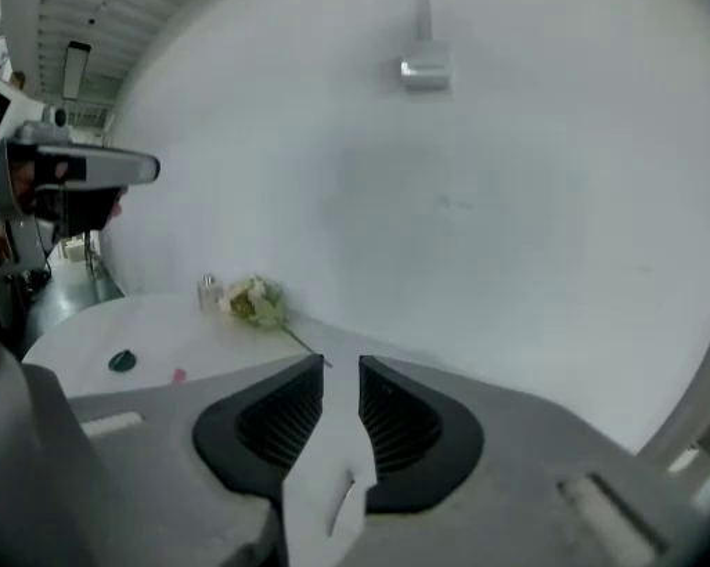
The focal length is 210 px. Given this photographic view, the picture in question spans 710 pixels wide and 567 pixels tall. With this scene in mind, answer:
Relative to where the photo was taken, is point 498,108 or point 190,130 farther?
point 190,130

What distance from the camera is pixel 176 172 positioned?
59.7 centimetres

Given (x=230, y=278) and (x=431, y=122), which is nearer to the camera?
(x=431, y=122)

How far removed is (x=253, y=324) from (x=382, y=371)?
1.403 ft

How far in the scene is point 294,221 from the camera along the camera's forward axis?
0.454m

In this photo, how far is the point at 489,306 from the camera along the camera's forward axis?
359mm

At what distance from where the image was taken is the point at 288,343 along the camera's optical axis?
414 mm

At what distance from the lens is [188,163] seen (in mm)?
555

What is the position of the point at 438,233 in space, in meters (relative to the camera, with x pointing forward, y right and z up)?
(0.355, 0.151, 0.088)

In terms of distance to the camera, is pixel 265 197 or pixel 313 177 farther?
pixel 265 197

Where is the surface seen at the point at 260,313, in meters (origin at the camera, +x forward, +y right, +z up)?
(0.414, -0.197, -0.067)

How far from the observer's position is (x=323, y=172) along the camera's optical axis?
394 mm

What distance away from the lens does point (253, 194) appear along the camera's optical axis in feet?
1.563

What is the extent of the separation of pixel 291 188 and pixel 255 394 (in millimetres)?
462

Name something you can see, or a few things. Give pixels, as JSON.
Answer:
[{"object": "stick", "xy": [343, 505]}]

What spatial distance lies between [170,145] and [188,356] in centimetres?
92.1

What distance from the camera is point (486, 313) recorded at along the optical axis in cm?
36.5

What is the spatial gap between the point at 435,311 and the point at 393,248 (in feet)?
0.489
